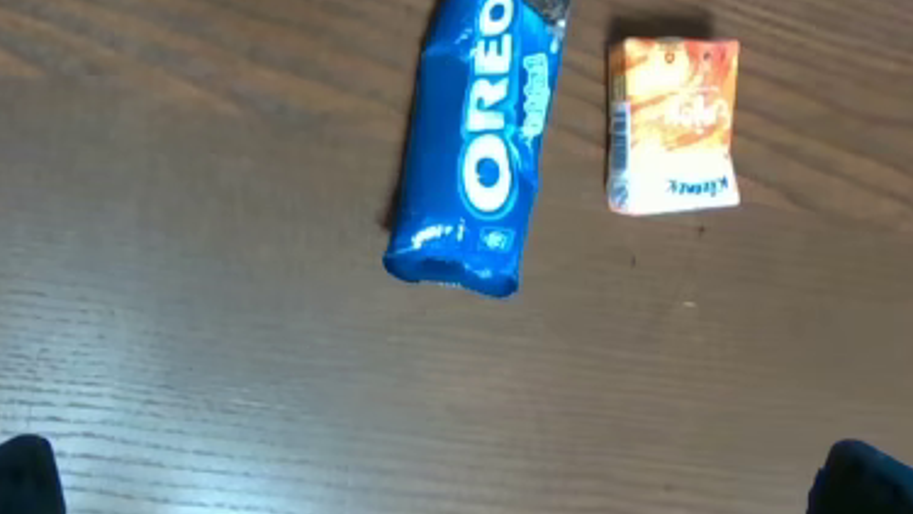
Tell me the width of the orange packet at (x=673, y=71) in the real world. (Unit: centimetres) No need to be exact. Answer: 5 centimetres
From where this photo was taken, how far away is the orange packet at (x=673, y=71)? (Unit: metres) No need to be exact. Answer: 0.33 metres
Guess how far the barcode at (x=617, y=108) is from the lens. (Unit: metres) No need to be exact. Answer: 0.34 metres
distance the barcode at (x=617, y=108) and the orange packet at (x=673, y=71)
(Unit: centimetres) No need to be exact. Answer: 3 centimetres
